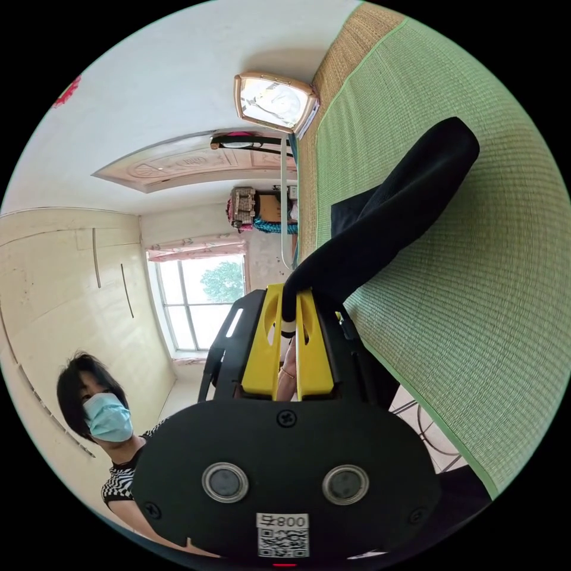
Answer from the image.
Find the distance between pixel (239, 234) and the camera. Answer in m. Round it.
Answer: Approximately 2.36 m
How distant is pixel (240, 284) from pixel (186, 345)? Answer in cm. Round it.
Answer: Approximately 190 cm
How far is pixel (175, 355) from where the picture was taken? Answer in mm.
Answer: Approximately 2933 mm
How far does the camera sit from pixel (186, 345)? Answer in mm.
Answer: Approximately 3075 mm
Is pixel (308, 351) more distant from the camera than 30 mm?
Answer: Yes
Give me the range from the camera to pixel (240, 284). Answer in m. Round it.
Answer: Approximately 2.72 m
